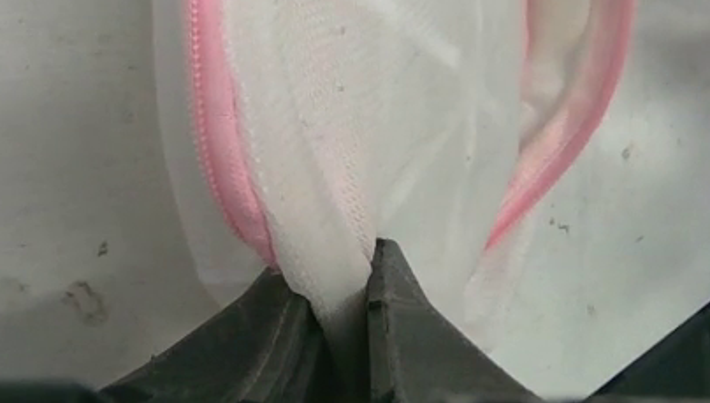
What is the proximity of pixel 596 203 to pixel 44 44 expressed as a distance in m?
0.23

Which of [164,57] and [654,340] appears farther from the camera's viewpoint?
[654,340]

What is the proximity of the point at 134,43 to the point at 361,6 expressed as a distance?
0.167ft

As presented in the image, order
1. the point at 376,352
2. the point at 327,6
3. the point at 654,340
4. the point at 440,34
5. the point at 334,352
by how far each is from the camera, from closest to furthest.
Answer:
the point at 376,352
the point at 334,352
the point at 327,6
the point at 440,34
the point at 654,340

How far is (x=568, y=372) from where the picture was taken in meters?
0.31

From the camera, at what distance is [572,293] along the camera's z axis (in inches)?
12.12

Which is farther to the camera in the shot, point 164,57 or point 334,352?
point 164,57

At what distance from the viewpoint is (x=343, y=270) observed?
0.13m

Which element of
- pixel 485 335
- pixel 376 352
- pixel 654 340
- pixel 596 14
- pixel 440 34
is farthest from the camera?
pixel 654 340

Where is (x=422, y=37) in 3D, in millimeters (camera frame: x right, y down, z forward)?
(16, -38, 174)

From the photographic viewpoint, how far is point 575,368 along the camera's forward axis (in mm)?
315

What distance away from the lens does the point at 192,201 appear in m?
0.18

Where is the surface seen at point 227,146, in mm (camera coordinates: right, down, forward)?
(-21, -9, 125)

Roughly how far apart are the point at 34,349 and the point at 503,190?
0.393 ft

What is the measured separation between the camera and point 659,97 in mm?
349

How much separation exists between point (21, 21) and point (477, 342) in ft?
0.58

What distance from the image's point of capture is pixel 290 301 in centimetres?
10.7

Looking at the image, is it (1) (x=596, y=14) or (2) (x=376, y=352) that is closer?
(2) (x=376, y=352)

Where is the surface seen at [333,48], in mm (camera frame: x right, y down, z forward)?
(-4, -31, 154)

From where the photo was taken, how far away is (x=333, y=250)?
5.16 inches

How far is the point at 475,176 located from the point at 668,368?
244 mm

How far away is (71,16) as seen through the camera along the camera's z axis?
157mm

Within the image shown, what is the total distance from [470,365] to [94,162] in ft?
0.35
